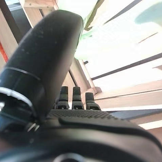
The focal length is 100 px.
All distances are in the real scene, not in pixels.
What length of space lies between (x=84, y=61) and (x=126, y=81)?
0.538ft

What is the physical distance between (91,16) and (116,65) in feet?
0.56

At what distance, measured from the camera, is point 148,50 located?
280mm

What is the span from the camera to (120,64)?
33.1 cm

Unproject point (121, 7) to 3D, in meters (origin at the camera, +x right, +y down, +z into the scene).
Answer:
(0.103, -0.189, 0.274)

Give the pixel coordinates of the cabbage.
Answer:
(81, 37)

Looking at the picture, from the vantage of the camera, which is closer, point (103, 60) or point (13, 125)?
point (13, 125)

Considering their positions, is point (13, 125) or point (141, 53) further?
point (141, 53)

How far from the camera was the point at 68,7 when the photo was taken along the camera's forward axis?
1.120 ft

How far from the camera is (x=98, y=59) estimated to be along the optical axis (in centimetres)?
36.6

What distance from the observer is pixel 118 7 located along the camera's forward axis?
278 mm

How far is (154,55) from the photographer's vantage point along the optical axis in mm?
278

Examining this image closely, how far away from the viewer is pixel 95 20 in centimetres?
32.0

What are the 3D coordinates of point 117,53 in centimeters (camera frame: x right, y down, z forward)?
(10.8, -8.2, 32.7)

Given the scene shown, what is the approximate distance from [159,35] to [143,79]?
0.372ft

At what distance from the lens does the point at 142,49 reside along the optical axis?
0.29 meters

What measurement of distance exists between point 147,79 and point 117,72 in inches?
3.17
